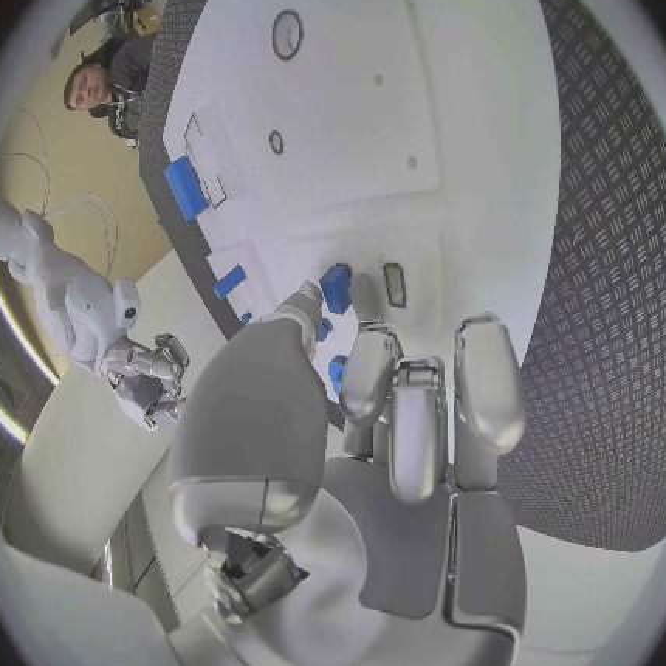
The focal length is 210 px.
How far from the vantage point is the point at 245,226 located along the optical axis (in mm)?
180

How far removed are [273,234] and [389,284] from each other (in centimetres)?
9.9

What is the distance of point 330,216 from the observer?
11.6cm

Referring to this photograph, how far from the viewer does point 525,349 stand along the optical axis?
0.083 metres

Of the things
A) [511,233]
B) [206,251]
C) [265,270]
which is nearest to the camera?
[511,233]

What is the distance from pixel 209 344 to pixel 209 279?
131.5 cm

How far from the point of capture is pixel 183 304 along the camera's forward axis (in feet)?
4.105

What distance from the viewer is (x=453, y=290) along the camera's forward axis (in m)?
0.096

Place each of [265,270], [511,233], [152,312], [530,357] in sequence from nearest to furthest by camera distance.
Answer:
[511,233]
[530,357]
[265,270]
[152,312]

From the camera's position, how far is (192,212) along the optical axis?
0.193 meters

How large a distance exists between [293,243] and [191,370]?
1.554 metres

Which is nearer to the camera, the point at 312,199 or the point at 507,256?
the point at 507,256

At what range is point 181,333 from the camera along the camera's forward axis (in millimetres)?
1261

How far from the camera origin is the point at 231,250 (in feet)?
0.689

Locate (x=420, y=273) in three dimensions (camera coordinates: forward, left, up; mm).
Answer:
(101, -44, 25)

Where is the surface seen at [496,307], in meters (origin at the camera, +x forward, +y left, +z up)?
(0.084, -0.079, 0.010)

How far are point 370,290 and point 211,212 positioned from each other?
209 millimetres

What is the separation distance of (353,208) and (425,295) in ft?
0.174

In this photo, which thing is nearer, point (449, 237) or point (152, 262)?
point (449, 237)

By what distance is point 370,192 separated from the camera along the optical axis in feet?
0.301

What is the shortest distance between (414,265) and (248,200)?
13.9 centimetres

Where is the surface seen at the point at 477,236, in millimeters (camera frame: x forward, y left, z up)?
(75, -62, 34)

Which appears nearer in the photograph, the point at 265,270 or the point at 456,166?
the point at 456,166
